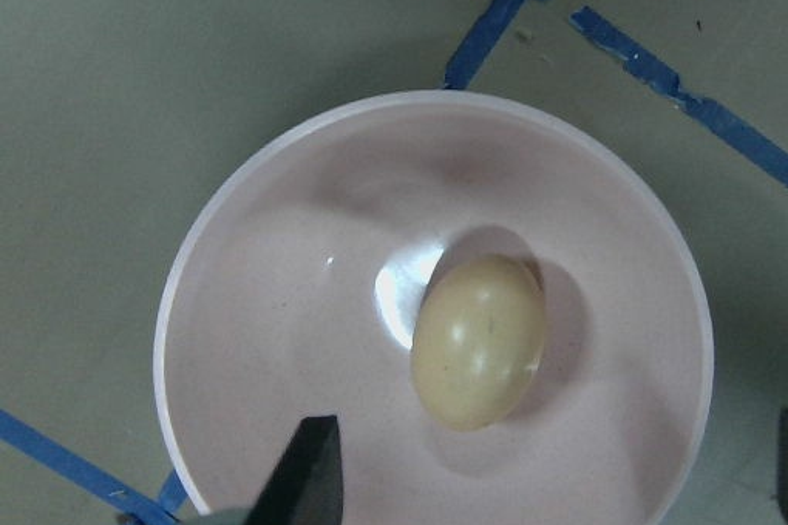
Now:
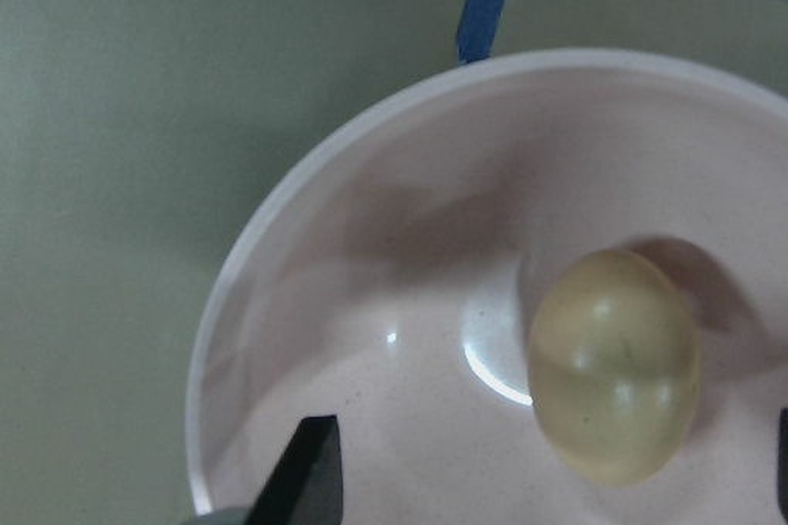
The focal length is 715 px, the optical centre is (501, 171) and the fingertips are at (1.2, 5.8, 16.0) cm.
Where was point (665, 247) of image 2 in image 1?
[547, 268]
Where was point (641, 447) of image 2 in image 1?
[478, 402]
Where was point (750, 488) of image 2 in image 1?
[549, 464]
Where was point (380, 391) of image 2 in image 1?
[302, 306]
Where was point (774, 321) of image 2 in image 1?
[603, 348]
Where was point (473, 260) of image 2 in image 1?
[406, 228]
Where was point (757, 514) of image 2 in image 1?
[548, 484]
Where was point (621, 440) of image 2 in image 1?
[465, 392]
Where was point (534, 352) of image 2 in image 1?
[426, 308]
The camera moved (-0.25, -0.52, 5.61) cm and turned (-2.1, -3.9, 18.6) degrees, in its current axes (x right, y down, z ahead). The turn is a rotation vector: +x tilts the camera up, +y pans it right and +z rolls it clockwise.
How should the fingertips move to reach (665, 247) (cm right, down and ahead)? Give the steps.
Same point in image 1: (547, 268)
Lens distortion: small
With the camera's turn undone = (547, 268) rotated by (2.1, 3.9, -18.6) degrees = (620, 215)
Parallax in x = 620 − 665 = -45 px
Pixels from centre = 620 − 501 = 119 px
Depth = (focal length × move right − pixels from centre × move ahead) / parallax = (715 × (-0.25) − 119 × 5.61) / (-45) = (-178.75 − 667.59) / (-45) = -846.34 / (-45) = 18.8 cm
Right of the camera = (x − centre x) × depth / focal length = (665 − 501) × 18.8 / 715 = 4.3 cm
Down from the camera = (y − centre y) × depth / focal length = (247 − 171) × 18.8 / 715 = 2.0 cm
Offset = (right, down, depth) − fingertips = (4.3, 2.0, 18.8) − (1.2, 5.8, 16.0) = (3.1, -3.8, 2.8) cm
Would the fingertips close on that exact spot? no
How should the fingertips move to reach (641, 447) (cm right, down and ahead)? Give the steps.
Same point in image 1: (478, 402)
Lens distortion: small
With the camera's turn undone = (478, 402) rotated by (2.1, 3.9, -18.6) degrees = (596, 362)
Parallax in y = 362 − 447 = -85 px
Pixels from centre = 362 − 171 = 191 px
Depth = (focal length × move down − pixels from centre × move ahead) / parallax = (715 × (-0.52) − 191 × 5.61) / (-85) = (-371.8 − 1071.51) / (-85) = -1443.31 / (-85) = 17.0 cm
Right of the camera = (x − centre x) × depth / focal length = (641 − 501) × 17.0 / 715 = 3.3 cm
Down from the camera = (y − centre y) × depth / focal length = (447 − 171) × 17.0 / 715 = 6.6 cm
Offset = (right, down, depth) − fingertips = (3.3, 6.6, 17.0) − (1.2, 5.8, 16.0) = (2.1, 0.8, 1.0) cm
Would the fingertips close on that exact spot? maybe
